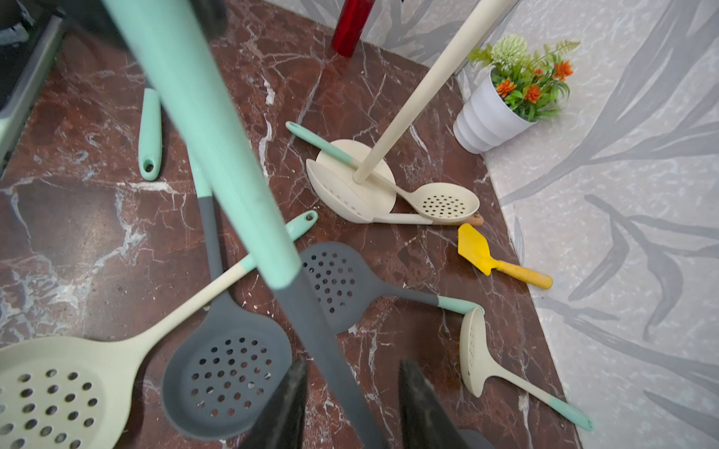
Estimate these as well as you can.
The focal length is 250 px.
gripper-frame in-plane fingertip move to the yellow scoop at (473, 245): 20.4 centimetres right, 13.1 centimetres down
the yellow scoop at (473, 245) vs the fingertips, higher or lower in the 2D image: higher
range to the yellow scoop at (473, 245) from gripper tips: 39.3 centimetres
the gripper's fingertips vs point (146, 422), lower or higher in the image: higher
